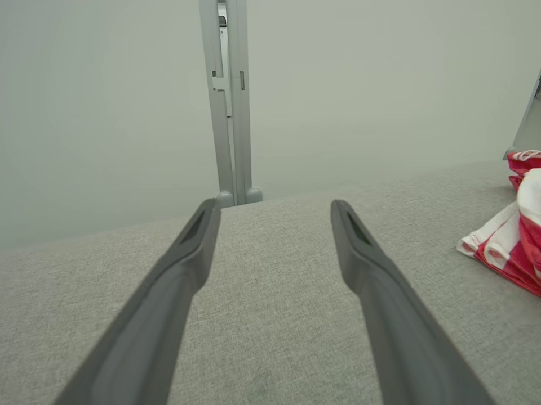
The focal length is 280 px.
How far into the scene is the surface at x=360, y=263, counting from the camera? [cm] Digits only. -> 8.0
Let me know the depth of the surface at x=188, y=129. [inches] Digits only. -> 21.7
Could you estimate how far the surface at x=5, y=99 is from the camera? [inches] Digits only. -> 16.8
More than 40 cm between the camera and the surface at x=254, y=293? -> No
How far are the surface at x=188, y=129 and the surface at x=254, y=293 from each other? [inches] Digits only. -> 17.0
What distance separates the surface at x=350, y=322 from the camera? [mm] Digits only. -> 190
